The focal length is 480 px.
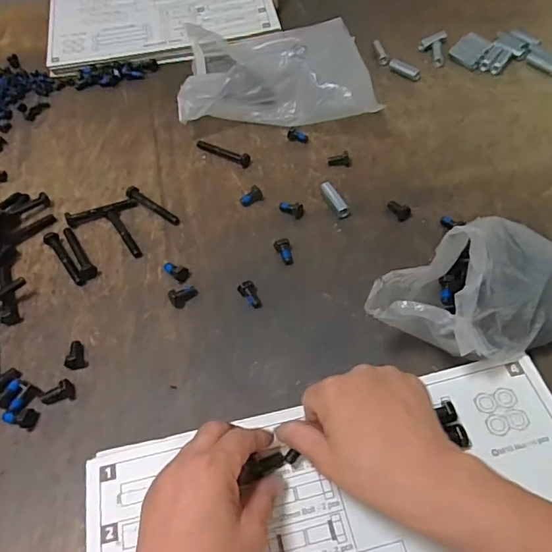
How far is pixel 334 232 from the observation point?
1.768ft

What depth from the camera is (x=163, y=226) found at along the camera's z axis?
565 millimetres

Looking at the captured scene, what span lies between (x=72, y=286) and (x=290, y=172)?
11.36 inches

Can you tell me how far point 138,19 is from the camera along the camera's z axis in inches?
33.14

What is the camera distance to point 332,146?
636mm

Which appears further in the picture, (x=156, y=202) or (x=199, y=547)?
(x=156, y=202)

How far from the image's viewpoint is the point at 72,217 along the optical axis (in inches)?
22.44

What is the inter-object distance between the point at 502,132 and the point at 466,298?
37.1cm

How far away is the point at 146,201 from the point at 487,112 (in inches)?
18.43

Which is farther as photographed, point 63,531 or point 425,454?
point 63,531

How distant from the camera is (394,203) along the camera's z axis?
0.545 meters

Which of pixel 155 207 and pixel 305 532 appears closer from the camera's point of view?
pixel 305 532

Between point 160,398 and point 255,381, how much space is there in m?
0.086

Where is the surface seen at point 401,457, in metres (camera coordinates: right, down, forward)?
(0.074, 0.107, 0.284)

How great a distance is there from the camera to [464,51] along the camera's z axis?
29.30 inches

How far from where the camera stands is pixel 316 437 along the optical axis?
1.070 ft

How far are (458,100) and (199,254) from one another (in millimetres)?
430

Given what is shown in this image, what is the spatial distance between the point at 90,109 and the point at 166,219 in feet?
0.941

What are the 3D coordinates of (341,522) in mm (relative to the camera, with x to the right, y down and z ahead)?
(47, 176, 346)

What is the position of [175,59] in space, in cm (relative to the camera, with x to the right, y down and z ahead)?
(-16.2, -35.0, 78.2)

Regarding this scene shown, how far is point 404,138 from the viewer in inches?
24.92

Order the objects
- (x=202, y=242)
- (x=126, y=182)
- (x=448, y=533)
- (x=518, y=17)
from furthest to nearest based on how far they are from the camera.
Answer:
(x=518, y=17)
(x=126, y=182)
(x=202, y=242)
(x=448, y=533)

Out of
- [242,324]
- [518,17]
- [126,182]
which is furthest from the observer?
[518,17]
